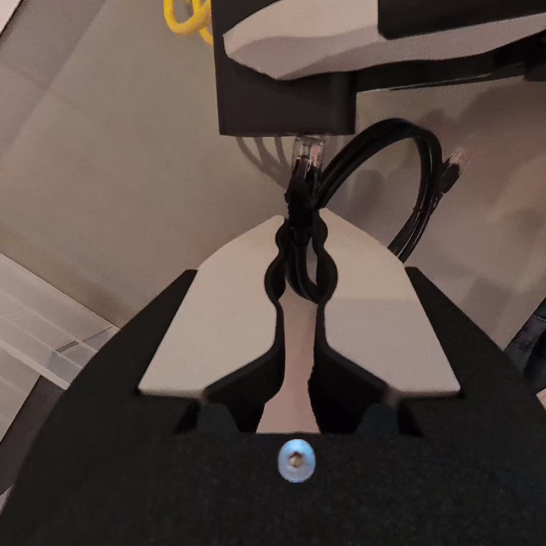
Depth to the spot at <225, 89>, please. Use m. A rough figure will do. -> 0.11 metres
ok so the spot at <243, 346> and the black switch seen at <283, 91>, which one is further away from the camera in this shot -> the black switch seen at <283, 91>
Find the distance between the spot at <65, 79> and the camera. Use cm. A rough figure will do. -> 30 centimetres
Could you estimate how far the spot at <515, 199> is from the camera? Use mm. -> 265 millimetres
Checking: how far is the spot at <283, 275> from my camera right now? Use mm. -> 107 millimetres
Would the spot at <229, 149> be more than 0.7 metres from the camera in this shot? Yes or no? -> no
